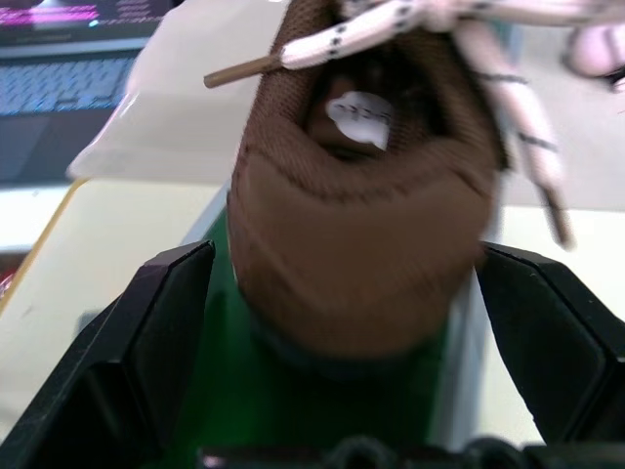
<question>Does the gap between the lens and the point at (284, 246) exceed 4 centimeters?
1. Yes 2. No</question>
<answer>1. Yes</answer>
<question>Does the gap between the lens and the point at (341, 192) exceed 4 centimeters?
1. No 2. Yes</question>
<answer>2. Yes</answer>
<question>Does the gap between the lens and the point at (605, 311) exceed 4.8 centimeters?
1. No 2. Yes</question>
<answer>2. Yes</answer>
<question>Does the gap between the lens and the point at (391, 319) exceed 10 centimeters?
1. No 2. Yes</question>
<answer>1. No</answer>
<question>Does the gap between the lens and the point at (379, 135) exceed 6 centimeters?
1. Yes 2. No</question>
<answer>1. Yes</answer>
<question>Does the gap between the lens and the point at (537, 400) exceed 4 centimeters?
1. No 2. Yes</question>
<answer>2. Yes</answer>
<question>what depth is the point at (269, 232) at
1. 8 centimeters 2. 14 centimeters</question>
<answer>1. 8 centimeters</answer>
